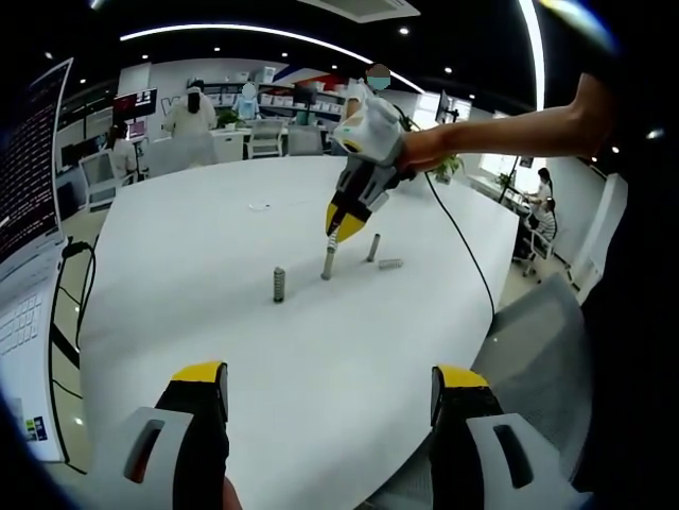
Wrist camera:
Tell me the distance between the surface at (492, 191) and the surface at (313, 91). Report lengths in m.
3.458

is the surface at (289, 351) further away than 0.62 metres from cam
Write 1 for yes and 0 for no.
0

How far does the camera sit from the surface at (155, 256)? Report lengths in m.
0.341

At what distance from the camera does the surface at (492, 191) appear? Report lengths in m.
2.546

